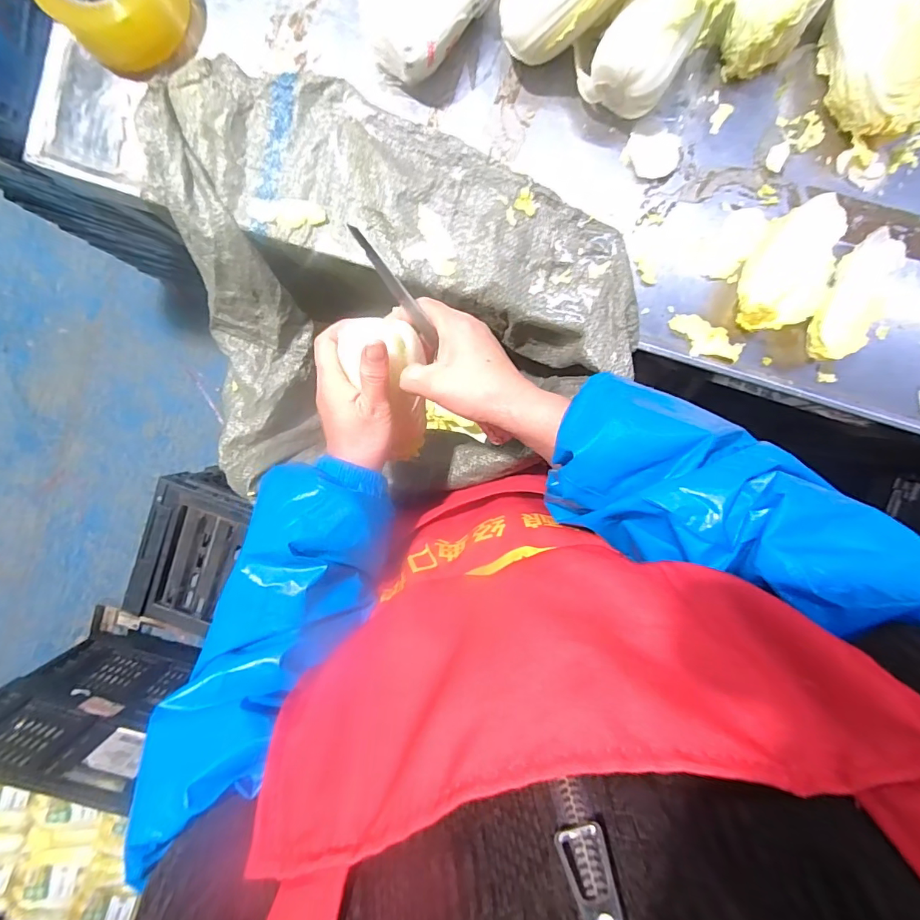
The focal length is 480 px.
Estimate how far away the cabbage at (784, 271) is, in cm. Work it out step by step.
Opposite edges: (817, 195), (770, 330)
Real size ~ 13.6 cm
Size in the image = sqrt((817 - 770)**2 + (330 - 195)**2) = 143 px
Depth = focal length * real size / size in the image = 480 * 13.6 / 143 = 45.7 cm
